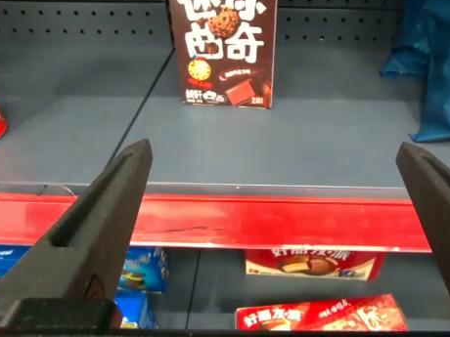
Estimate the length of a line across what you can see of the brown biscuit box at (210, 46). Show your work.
Real size ≈ 9.2 cm
Opposite edges: (175, 46), (274, 46)
Apparent size = 274 - 175 = 99 px
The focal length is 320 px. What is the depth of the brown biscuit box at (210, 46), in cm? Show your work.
Depth = focal length * real size / apparent size = 320 * 9.2 / 99 = 29.7 cm
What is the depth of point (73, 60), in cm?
41.9
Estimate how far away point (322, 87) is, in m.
0.37
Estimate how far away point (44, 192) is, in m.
0.24
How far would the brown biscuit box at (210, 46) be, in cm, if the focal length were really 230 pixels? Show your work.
Depth = focal length * real size / apparent size = 230 * 9.2 / 99 = 21.4 cm
